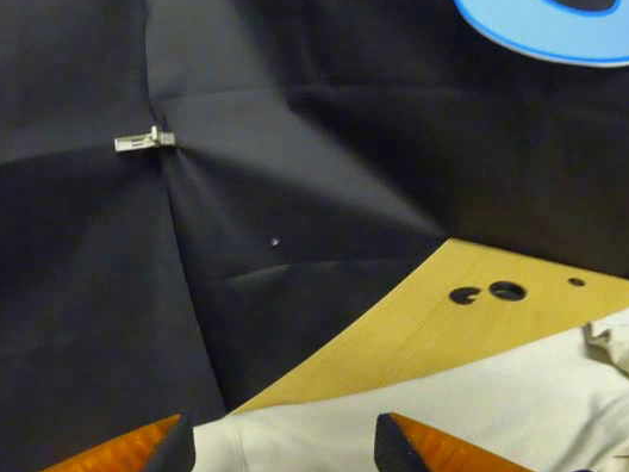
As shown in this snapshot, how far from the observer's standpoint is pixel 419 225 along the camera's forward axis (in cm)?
61.7

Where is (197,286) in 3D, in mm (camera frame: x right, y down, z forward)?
(-210, 103, 656)

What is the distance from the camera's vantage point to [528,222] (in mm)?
503

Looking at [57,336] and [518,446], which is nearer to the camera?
[518,446]

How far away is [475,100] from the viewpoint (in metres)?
0.444

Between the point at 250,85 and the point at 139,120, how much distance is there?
0.197m

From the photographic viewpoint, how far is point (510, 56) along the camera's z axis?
0.379 metres

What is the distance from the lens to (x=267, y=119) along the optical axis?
0.610 metres

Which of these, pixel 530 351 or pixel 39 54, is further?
pixel 39 54

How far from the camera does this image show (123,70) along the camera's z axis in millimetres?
515

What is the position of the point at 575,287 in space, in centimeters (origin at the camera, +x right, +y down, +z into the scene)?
(36.9, 7.5, 43.9)

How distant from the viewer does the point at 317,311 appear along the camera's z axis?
69.1 centimetres

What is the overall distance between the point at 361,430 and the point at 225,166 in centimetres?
49.9

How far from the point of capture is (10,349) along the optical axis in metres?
0.433

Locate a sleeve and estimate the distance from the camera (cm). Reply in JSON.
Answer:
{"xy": [354, 448], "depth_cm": 25.4}

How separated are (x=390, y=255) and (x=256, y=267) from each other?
236 millimetres

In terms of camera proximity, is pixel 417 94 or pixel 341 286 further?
pixel 341 286

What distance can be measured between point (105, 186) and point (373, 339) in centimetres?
47.0
